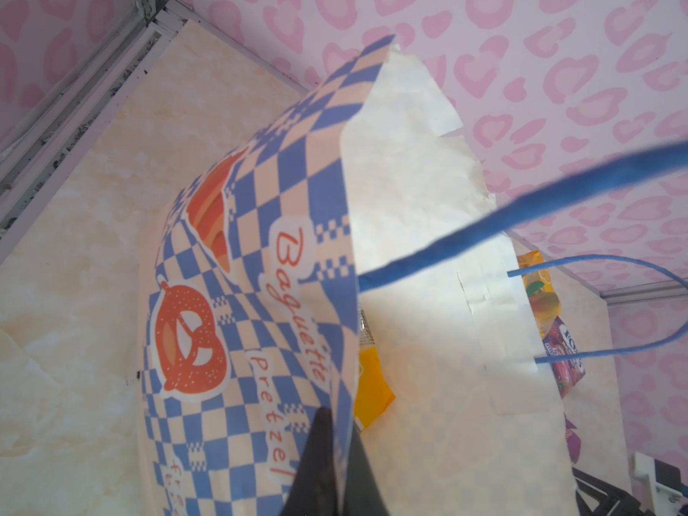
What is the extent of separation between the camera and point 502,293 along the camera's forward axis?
0.266 meters

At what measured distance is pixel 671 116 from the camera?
43.7 centimetres

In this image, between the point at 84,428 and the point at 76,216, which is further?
the point at 76,216

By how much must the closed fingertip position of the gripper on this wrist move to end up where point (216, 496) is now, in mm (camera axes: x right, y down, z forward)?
(-58, 57, 44)

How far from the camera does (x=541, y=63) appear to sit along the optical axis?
0.414 m

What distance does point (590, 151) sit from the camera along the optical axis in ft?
1.658

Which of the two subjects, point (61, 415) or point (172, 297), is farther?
point (61, 415)

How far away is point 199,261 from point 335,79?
92mm

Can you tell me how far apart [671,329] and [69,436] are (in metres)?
1.135

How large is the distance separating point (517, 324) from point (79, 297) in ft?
1.380

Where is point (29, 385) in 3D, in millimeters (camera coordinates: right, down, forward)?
(-282, 107, 248)

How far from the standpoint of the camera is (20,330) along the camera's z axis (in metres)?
0.254

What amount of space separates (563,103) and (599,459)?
64.7 centimetres

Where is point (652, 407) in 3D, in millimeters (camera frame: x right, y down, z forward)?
(721, 326, 707)

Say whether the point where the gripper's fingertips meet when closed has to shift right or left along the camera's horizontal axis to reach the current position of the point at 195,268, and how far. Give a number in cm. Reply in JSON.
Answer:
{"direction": "left", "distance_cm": 6.5}

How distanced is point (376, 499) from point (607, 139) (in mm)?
634

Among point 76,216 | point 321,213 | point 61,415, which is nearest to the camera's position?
point 321,213

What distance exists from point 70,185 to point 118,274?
103 millimetres

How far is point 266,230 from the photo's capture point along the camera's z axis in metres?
0.085

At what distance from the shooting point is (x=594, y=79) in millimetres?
418

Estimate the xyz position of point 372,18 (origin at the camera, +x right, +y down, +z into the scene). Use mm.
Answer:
(40, -317, 409)

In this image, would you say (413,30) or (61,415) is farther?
(413,30)

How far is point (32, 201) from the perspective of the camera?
0.293m

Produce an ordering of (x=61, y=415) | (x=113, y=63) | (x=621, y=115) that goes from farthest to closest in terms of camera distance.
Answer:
(x=621, y=115) → (x=113, y=63) → (x=61, y=415)

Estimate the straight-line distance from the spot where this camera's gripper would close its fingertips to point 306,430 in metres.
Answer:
0.016

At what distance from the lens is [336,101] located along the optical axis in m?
0.075

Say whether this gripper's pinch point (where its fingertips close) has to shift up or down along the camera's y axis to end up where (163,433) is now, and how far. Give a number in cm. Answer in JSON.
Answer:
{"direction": "down", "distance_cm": 4.5}
